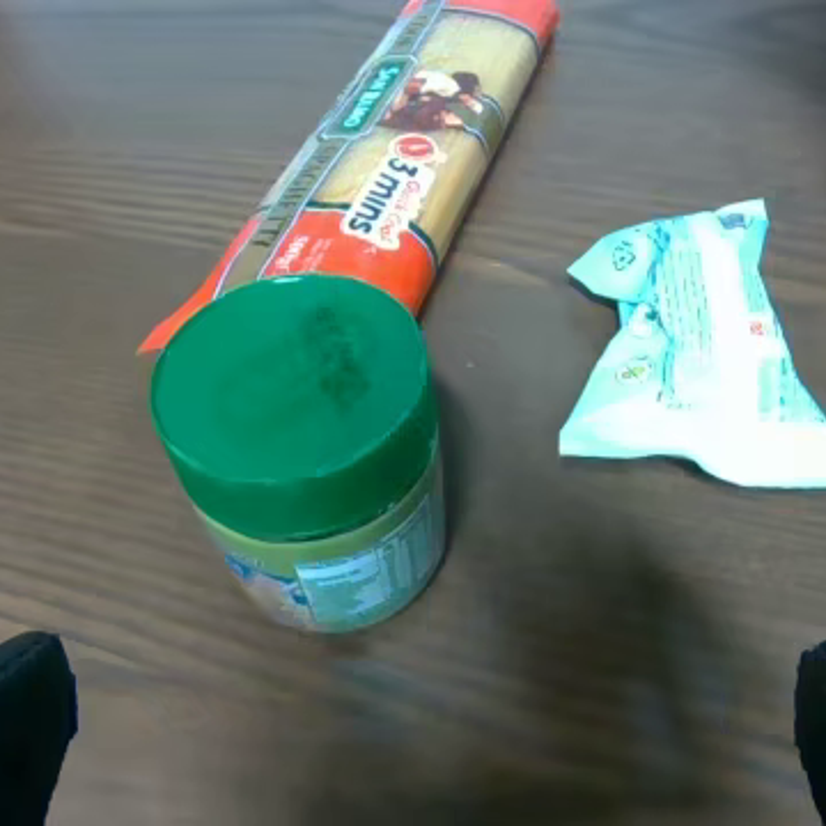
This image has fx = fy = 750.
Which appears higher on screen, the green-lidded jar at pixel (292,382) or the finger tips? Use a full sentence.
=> In the image, the green-lidded jar at pixel (292,382) appears higher than the finger tips.
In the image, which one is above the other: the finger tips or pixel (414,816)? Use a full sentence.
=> The finger tips appear above pixel (414,816) in the image.
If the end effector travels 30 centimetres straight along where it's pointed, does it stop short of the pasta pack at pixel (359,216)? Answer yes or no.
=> no
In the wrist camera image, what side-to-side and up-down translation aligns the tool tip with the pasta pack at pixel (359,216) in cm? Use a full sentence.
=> Lining up the fingers on the pasta pack at pixel (359,216) means moving them 2.7 centimetres to the left and 1.4 centimetres up.
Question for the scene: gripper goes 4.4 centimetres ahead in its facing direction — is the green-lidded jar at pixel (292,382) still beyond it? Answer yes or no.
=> yes
